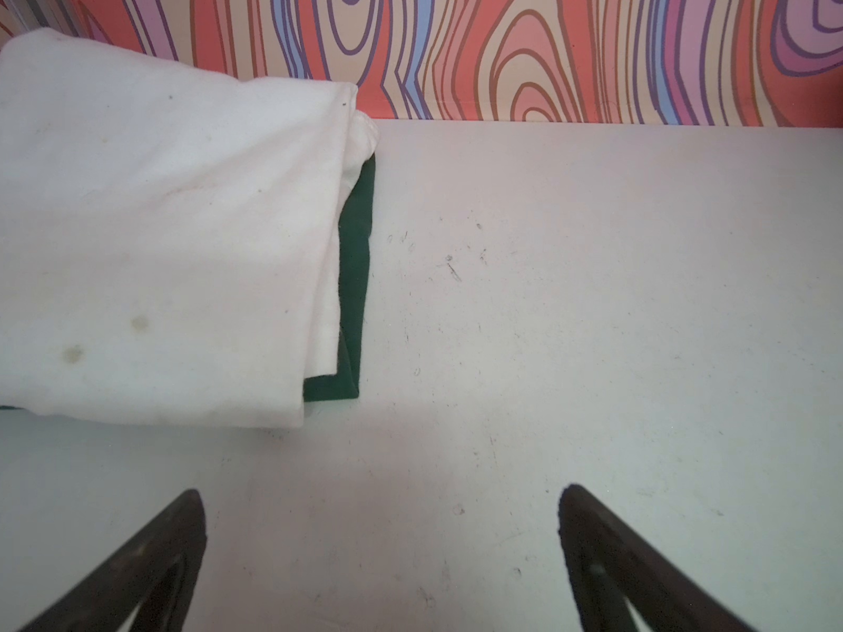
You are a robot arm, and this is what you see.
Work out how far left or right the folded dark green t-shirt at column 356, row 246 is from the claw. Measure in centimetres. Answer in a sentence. The arm's lateral step to align the jaws with the folded dark green t-shirt at column 356, row 246 is 1.1 centimetres to the left.
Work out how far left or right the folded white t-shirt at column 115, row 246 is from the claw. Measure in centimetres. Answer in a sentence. The arm's lateral step to align the jaws with the folded white t-shirt at column 115, row 246 is 11.3 centimetres to the left.
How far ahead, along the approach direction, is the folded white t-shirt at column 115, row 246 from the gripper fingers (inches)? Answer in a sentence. The approach depth from the fingertips to the folded white t-shirt at column 115, row 246 is about 3.6 inches.
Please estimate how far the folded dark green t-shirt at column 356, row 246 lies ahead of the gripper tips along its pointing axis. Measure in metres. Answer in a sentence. The folded dark green t-shirt at column 356, row 246 lies ahead of the gripper tips, along the gripper axis, by 0.167 metres.
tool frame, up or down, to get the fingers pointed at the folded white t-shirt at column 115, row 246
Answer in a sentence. In the gripper frame, the vertical direction toward the folded white t-shirt at column 115, row 246 is up.
